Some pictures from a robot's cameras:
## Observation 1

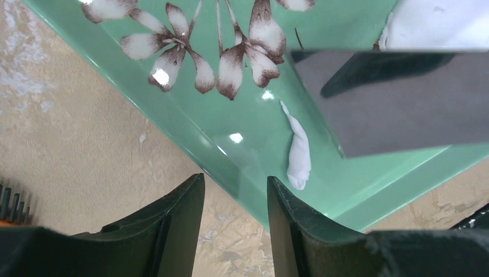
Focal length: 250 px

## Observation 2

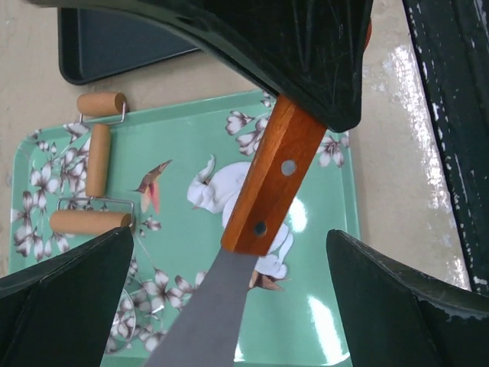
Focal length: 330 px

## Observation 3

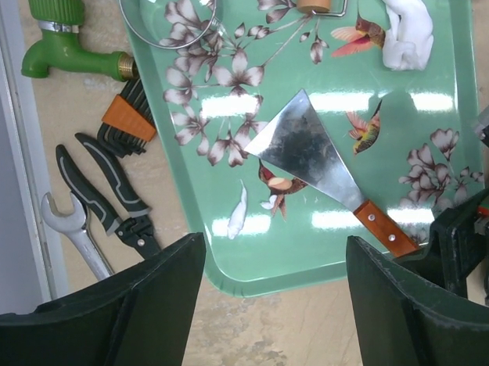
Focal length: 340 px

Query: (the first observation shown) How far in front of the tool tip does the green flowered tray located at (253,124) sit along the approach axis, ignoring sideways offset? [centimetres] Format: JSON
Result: {"answer_cm": 3.2}
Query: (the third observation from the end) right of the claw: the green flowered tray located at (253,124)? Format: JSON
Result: {"answer": true}
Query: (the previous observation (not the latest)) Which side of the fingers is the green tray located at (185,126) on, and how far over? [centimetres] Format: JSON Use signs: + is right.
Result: {"right_cm": -6.6}
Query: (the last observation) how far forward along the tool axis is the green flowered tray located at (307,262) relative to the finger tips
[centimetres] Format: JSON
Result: {"answer_cm": 10.9}
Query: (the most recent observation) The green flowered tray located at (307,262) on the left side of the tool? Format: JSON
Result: {"answer": false}
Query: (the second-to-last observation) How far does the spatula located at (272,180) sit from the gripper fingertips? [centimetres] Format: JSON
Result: {"answer_cm": 3.5}
